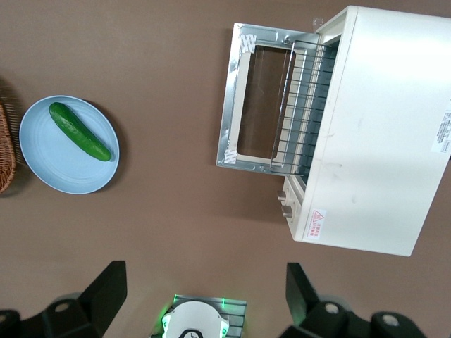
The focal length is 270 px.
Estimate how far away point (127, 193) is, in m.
0.660
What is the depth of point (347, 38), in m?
0.360
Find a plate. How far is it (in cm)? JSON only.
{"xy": [53, 158], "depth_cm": 63.0}
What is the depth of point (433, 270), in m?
0.699
